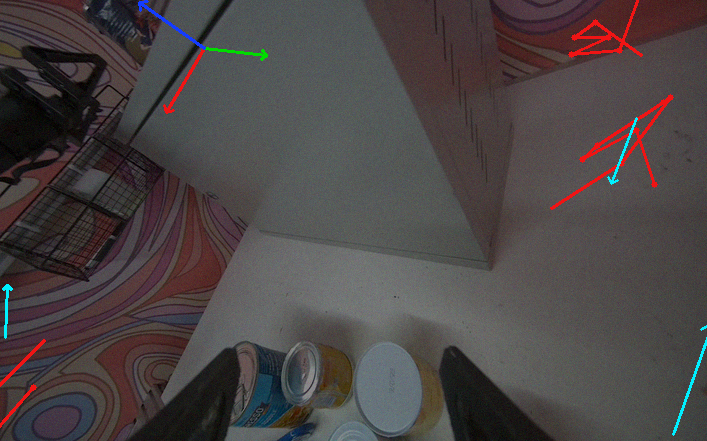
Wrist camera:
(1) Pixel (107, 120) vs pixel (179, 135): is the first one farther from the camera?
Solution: Yes.
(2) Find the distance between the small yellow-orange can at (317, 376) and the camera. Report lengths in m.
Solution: 0.280
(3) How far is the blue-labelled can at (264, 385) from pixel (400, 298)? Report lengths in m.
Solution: 0.199
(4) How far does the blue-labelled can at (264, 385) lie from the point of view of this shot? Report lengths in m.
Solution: 0.290
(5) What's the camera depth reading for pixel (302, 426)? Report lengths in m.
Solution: 0.310
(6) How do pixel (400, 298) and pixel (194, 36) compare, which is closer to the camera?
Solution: pixel (194, 36)
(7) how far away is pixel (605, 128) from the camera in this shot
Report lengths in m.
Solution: 0.297
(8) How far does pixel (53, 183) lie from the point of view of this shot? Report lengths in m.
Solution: 0.504
